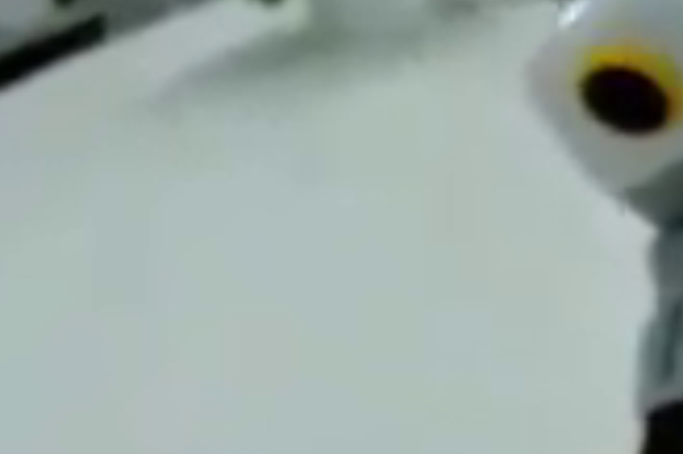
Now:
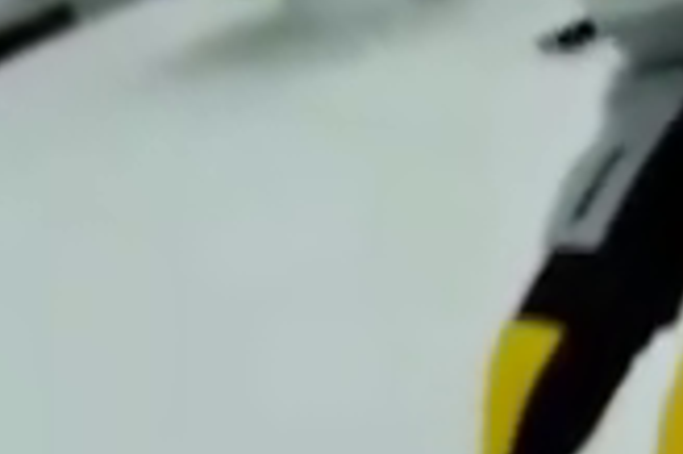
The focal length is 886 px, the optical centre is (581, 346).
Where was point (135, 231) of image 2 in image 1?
[165, 231]
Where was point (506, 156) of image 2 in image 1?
[524, 163]
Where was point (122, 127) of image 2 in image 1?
[154, 135]
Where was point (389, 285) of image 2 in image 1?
[408, 280]
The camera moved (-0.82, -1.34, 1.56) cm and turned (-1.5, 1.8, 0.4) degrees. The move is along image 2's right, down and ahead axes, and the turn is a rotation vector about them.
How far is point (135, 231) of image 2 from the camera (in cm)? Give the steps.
Same point in image 1: (165, 231)
Lens distortion: too large to triangulate
Depth by eye: about 47.0 cm
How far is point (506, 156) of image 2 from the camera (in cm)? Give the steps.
Same point in image 1: (524, 163)
Lens distortion: small
Without the rotation = (524, 163) rotated by (1.5, -1.8, -0.4) degrees = (494, 139)
Disparity in y = 139 - 156 = -17 px
Pixels from centre = 139 - 346 = -207 px
Depth = (focal length * move down - pixels from centre * move ahead) / disparity = (886 * (-1.34) - (-207) * 1.56) / (-17) = (-1187.24 - (-322.92)) / (-17) = -864.32 / (-17) = 50.8 cm
